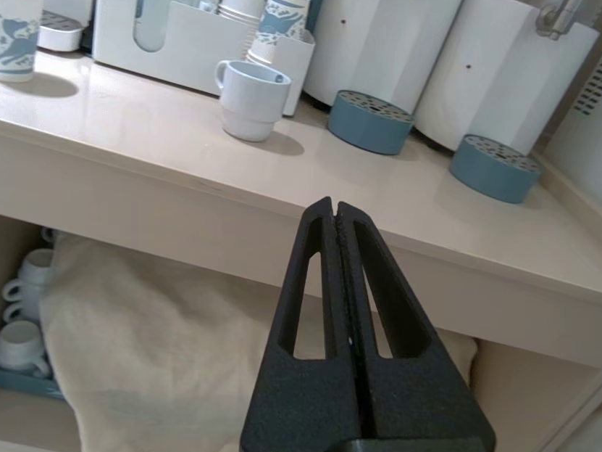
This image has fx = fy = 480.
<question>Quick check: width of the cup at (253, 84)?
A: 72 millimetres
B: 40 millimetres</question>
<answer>A</answer>
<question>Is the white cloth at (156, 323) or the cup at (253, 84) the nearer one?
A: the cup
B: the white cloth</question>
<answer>A</answer>
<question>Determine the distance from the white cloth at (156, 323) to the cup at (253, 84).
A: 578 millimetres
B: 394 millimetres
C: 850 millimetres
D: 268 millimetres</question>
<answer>B</answer>
